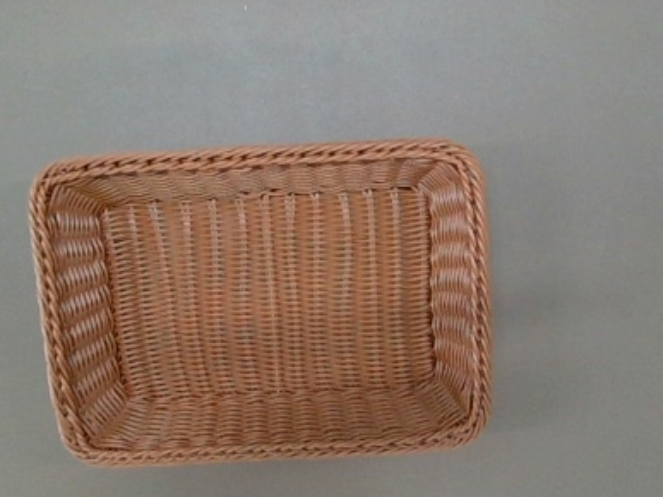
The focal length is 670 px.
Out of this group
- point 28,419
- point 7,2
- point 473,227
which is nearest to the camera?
point 473,227

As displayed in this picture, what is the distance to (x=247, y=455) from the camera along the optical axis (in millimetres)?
520

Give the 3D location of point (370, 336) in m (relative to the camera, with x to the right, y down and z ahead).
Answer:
(0.034, 0.076, 0.569)

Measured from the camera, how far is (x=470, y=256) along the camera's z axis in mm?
509

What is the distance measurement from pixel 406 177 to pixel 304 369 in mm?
185

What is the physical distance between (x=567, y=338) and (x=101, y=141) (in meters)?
0.43

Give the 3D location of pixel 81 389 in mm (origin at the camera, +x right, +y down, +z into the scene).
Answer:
(-199, 113, 528)

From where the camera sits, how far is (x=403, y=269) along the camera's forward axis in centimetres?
56.1

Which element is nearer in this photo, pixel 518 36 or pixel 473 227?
pixel 473 227

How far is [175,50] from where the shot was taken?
541 mm

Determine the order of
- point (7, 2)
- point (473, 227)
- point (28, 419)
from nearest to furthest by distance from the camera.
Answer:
1. point (473, 227)
2. point (7, 2)
3. point (28, 419)

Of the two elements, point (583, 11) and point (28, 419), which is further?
point (28, 419)

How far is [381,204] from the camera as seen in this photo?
553mm

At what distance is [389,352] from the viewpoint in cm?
57.0

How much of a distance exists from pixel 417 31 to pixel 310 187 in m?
0.15

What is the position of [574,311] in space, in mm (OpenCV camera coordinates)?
(210, 54, 567)

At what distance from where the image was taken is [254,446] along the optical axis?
0.52 metres

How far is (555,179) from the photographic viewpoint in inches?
21.79

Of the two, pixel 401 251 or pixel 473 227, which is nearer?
pixel 473 227

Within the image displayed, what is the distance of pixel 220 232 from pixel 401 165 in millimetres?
161

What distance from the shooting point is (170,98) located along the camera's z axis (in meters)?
0.55

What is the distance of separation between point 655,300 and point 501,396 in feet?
0.51

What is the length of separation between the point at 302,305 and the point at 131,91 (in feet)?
0.74
